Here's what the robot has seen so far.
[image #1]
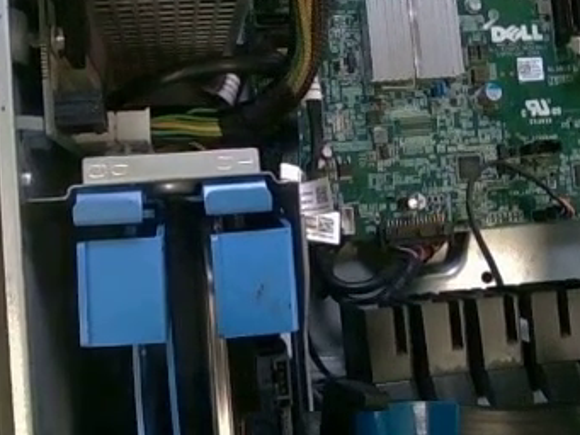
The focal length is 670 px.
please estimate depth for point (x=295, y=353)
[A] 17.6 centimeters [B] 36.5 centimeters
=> A
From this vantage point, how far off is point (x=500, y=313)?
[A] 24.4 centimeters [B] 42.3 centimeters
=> A
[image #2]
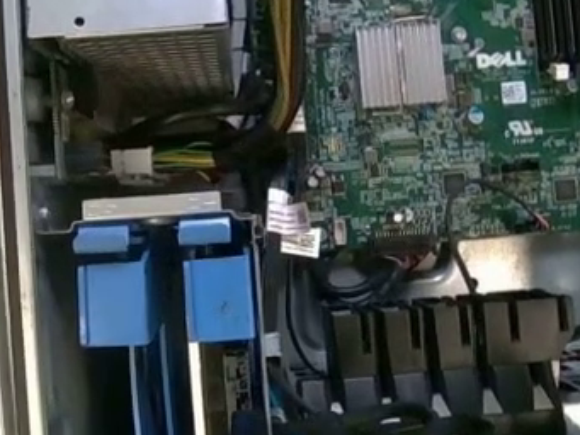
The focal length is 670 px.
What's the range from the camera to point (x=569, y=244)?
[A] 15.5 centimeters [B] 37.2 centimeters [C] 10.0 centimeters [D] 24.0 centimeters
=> B
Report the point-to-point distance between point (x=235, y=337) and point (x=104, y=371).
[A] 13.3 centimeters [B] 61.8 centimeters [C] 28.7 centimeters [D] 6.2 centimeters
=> D
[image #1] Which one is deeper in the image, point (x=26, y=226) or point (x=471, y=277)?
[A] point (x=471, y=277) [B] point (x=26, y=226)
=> A
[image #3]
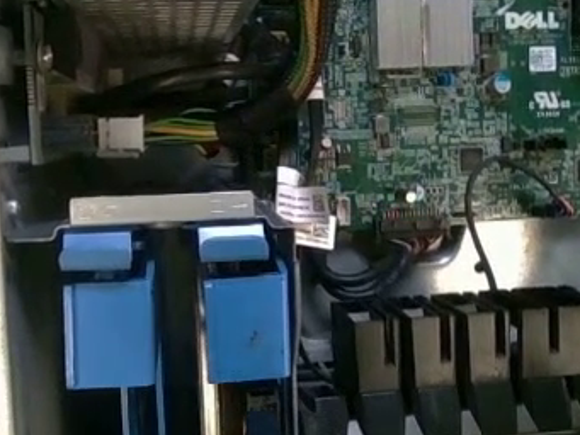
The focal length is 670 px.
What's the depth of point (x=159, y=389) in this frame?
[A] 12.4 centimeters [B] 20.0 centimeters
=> B
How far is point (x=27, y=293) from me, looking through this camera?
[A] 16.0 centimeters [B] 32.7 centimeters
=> A
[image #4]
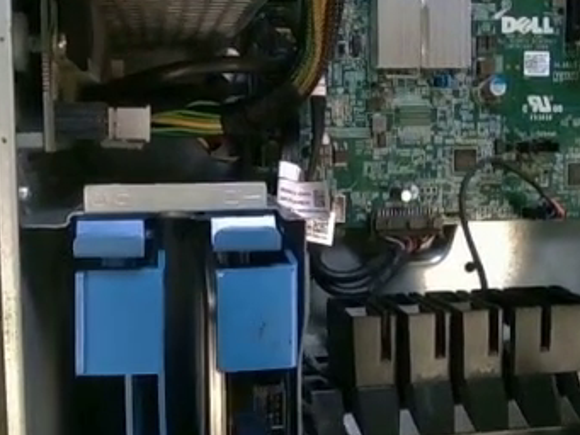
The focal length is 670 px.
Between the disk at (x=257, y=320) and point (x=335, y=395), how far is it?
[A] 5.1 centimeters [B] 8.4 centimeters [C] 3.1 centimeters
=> B
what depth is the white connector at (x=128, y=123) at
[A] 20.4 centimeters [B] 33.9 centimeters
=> A
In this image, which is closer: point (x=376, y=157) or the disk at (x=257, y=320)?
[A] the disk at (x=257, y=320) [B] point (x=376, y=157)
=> A
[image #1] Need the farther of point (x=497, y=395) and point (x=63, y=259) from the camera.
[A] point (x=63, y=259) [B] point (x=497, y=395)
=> B
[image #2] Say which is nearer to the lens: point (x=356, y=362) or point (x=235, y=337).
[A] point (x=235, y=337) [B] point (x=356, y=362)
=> A
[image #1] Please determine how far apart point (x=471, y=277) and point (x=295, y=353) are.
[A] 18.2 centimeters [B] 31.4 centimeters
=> A
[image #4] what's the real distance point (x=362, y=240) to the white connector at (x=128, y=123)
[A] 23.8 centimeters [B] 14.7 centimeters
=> B
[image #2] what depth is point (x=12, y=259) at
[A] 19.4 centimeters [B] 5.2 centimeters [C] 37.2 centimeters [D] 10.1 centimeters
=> A
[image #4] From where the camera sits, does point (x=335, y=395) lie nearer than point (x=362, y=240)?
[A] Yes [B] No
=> A
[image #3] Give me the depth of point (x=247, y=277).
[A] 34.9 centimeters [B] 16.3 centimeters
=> B
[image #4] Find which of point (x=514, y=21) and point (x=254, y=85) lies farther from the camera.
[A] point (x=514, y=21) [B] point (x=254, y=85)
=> A
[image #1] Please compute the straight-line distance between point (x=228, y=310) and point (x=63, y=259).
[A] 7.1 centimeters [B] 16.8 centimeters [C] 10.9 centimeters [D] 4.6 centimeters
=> D
